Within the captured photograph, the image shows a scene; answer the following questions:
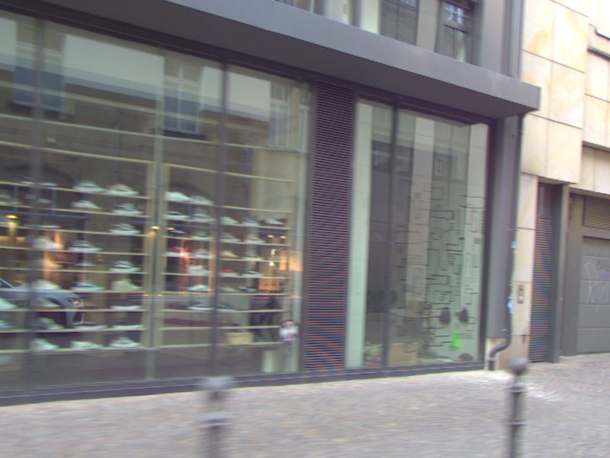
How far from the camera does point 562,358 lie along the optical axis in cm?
1123

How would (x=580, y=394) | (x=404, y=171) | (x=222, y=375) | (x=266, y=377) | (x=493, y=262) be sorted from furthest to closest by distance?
(x=404, y=171)
(x=493, y=262)
(x=580, y=394)
(x=266, y=377)
(x=222, y=375)

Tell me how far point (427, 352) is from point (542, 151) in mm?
3783

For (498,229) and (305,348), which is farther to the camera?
(498,229)

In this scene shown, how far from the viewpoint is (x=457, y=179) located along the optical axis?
33.9 feet

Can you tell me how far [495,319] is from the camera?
967 centimetres

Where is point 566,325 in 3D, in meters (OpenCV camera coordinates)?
(5.15, 1.84, 12.22)

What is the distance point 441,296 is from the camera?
411 inches

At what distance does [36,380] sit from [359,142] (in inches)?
204

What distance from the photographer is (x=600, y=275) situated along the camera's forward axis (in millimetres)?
13135

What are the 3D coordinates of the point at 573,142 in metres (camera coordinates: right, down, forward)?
(4.74, -1.45, 11.27)

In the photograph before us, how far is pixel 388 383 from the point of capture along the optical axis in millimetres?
7889

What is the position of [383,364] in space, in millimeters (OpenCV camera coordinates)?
(1093, 1835, 8481)

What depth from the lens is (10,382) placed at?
576cm

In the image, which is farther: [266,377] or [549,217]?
[549,217]

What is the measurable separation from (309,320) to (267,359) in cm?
74

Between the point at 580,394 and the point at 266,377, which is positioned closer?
the point at 266,377

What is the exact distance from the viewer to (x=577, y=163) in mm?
11763

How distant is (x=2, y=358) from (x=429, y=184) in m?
7.30

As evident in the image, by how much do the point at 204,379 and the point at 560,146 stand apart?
7526 mm

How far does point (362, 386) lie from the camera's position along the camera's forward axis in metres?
7.49

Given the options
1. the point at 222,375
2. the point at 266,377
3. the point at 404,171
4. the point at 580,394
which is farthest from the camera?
the point at 404,171

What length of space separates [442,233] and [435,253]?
350 millimetres
